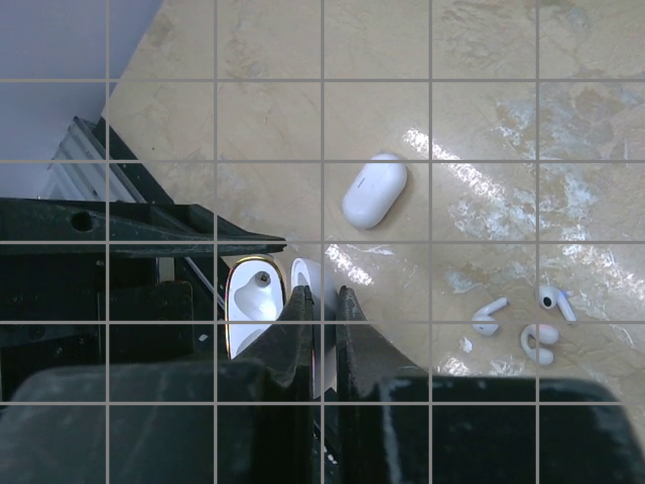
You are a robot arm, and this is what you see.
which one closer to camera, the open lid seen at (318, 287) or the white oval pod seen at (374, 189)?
the open lid
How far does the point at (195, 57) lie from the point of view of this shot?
about 49.1 cm
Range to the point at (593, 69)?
about 27.8 cm
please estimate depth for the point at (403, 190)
about 33.5 cm
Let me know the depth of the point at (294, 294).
about 13.1 cm
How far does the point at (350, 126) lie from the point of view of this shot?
about 36.9 cm
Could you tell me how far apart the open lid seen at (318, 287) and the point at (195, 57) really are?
about 46.2 cm
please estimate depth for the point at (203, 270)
about 43.6 cm
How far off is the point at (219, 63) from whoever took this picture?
about 46.8 cm
